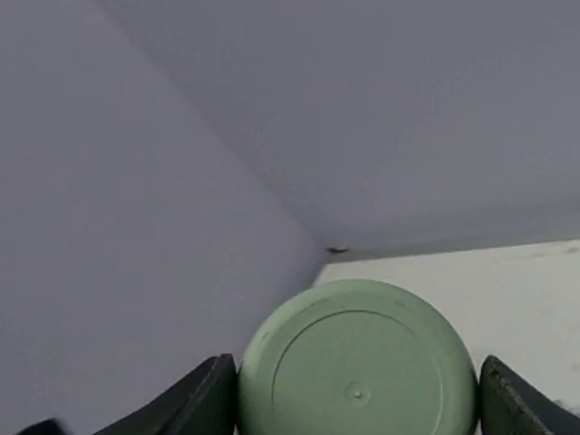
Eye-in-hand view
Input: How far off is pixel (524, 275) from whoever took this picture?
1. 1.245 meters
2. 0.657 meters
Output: 2
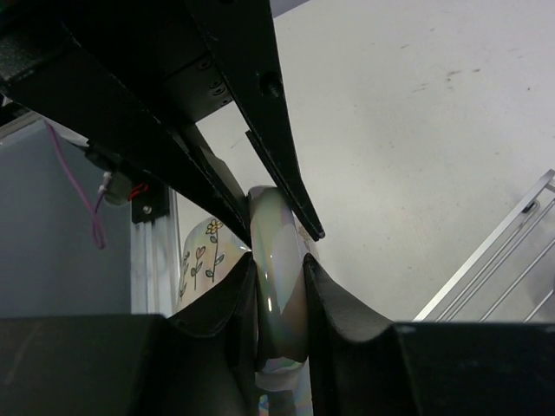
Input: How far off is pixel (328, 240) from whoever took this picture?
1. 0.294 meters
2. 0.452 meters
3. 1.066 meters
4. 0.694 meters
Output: 2
